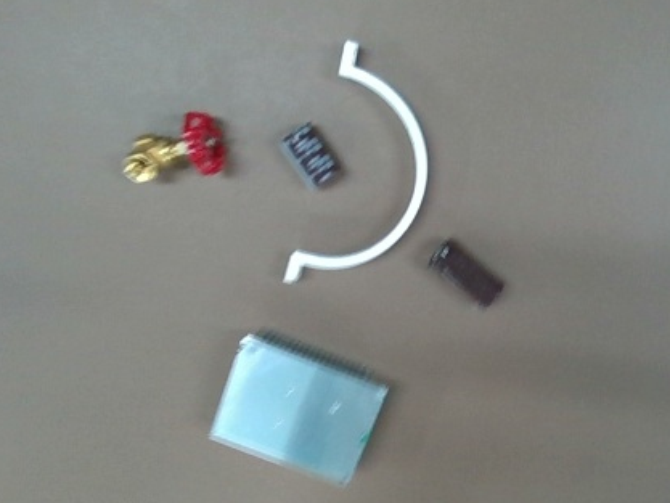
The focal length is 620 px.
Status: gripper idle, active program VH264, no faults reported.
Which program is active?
Program VH264
Is the red valve handle near <177, 151> in excess of 1.3 metres from the lens? Write 1 for yes and 0 for no.
0
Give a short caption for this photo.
Assorted small parts on a brown surface
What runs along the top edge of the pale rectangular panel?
A row of thin pins runs along its top edge.
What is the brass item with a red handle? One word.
Valve
